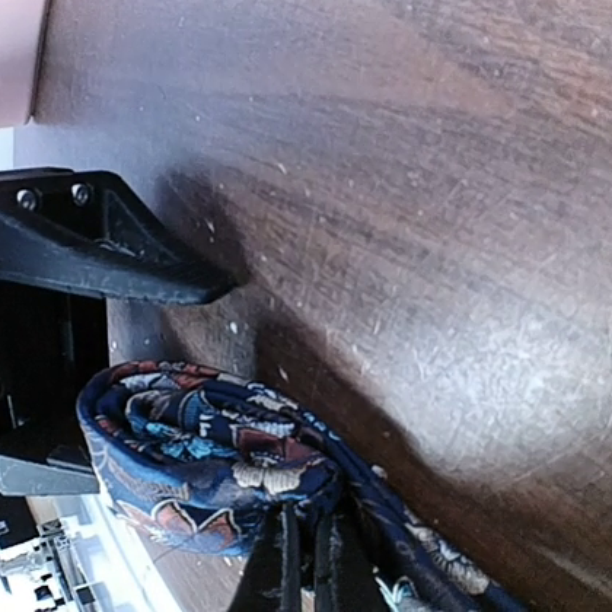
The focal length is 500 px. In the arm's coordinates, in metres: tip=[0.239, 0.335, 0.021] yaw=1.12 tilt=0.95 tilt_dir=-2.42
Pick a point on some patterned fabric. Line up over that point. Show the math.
Patterned fabric: pixel (198, 450)
Where the gripper would land: (309, 524)
Error right in the image ≈ -0.012 m
Error up in the image ≈ 0.018 m
Image right, in the arm's axes = (cos(yaw), sin(yaw)) = (cos(1.12), sin(1.12)) = (0.436, 0.900)
Image up, in the arm's axes = (-sin(yaw), cos(yaw)) = (-0.900, 0.436)
Move = error right · image right + error up · image up = -0.012 · (0.436, 0.900) + 0.018 · (-0.900, 0.436) = (-0.021, -0.003) m
Goal = tip + move = (0.239, 0.335) + (-0.021, -0.003) = (0.218, 0.332) m
Distance to move = √((-0.021)² + (-0.003)²) = 0.021 m
Lined up to begin with (within 0.02 m)? 0.021 ≥ 0.02, so no
